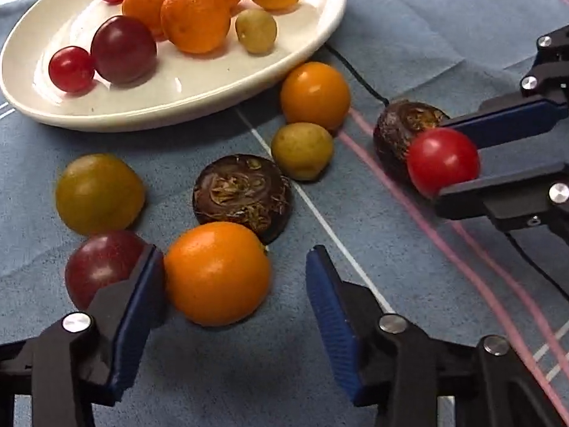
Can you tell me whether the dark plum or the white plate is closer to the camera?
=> the dark plum
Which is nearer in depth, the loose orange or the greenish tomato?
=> the loose orange
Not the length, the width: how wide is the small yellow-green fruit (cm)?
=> 2.8 centimeters
